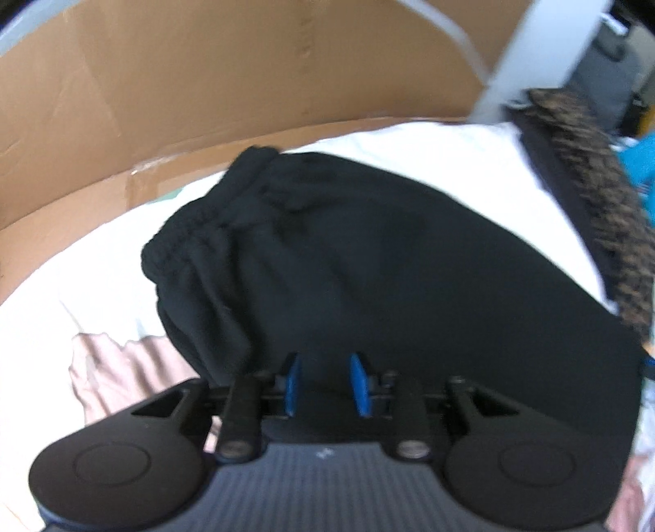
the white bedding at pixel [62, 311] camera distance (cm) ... 17.0
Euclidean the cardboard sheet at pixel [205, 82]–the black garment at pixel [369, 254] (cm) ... 22.0
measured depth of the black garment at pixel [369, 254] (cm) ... 18.0
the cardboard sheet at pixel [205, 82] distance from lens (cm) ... 21.7
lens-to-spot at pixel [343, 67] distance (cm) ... 24.0
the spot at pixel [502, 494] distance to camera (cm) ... 4.1
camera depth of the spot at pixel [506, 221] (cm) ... 23.0
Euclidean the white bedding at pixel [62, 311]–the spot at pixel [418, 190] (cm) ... 28.4
